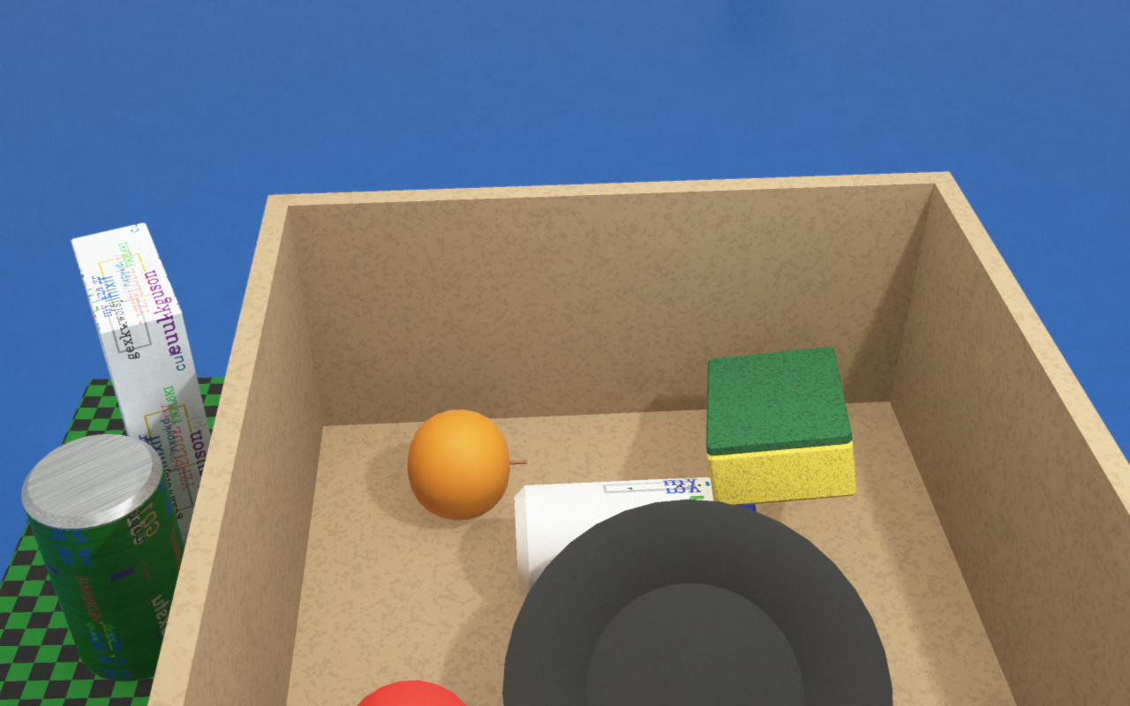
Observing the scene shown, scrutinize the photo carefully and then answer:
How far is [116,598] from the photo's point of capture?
0.617 meters

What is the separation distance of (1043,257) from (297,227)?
1676 mm

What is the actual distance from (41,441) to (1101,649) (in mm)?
1528

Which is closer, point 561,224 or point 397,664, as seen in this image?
point 397,664

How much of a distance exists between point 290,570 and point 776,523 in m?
0.259

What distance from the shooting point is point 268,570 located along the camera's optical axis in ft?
2.009

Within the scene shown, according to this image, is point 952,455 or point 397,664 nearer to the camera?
point 397,664

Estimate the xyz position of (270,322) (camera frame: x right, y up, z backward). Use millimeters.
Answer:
(-151, 16, -644)

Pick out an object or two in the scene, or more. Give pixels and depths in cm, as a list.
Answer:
- can (108, 548): 59.6 cm

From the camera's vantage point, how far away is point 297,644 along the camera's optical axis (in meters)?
0.675

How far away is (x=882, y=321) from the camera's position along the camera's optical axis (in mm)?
792

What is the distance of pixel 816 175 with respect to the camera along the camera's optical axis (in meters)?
2.312

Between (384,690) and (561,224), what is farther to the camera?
(561,224)

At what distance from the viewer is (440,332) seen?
2.543 ft

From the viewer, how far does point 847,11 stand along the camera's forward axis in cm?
290.6

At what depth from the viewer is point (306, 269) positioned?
74.0 centimetres

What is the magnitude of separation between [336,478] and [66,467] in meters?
0.195

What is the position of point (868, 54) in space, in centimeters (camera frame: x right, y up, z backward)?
(66.0, 65.0, -272.4)
